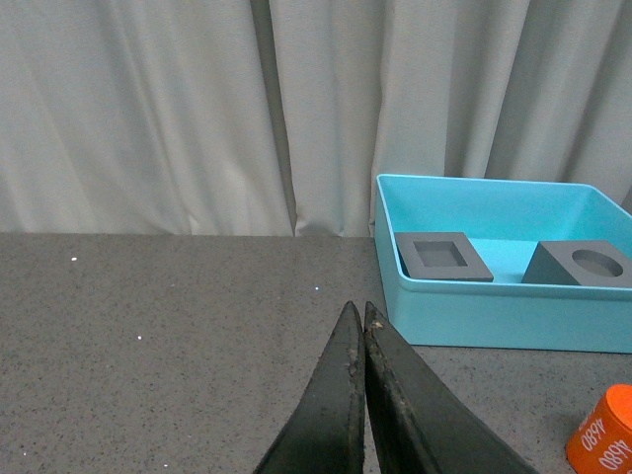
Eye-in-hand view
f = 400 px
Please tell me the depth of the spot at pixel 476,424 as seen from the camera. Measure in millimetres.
62 millimetres.

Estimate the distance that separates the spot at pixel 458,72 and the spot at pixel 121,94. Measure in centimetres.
43.1 centimetres.

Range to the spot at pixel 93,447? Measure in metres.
0.334 metres.

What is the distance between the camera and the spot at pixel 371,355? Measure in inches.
3.2 inches.

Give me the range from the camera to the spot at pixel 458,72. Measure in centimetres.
50.3 centimetres.

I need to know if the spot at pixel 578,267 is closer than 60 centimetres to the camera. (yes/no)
Yes.

